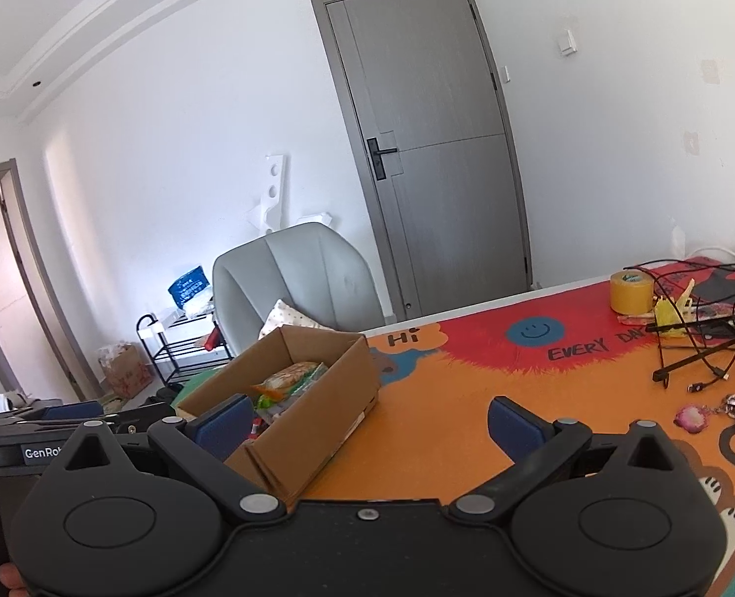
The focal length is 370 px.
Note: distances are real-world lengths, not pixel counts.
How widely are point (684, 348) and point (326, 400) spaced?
19.17 inches

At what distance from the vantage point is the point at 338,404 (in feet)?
1.299

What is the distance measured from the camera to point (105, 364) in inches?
84.90

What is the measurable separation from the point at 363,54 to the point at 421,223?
101.2 cm

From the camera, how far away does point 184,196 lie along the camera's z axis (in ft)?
6.464

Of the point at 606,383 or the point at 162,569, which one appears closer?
the point at 162,569

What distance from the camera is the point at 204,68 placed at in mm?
1682

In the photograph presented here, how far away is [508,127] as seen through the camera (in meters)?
1.788

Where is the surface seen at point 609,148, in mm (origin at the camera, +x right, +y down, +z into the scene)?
(789, -497, 944)

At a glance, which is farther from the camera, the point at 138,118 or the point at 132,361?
the point at 132,361

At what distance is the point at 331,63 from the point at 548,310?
1.773 m

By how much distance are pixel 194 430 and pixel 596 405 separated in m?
0.415

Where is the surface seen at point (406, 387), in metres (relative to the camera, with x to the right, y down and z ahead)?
(0.053, 0.122, 0.496)

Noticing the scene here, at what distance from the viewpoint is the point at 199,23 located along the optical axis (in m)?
1.562

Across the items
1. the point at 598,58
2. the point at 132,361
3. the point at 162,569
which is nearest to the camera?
the point at 162,569

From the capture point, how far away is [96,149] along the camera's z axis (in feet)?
6.009

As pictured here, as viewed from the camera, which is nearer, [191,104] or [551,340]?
[551,340]

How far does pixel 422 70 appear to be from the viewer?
5.569ft

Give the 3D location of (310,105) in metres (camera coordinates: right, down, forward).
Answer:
(-0.307, -1.042, 1.785)

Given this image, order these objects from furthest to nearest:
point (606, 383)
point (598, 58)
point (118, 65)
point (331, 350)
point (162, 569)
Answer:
point (118, 65) > point (598, 58) > point (331, 350) > point (606, 383) > point (162, 569)

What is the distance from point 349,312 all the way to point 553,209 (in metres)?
1.133

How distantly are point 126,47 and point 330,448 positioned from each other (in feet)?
8.653

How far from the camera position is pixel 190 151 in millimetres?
1869
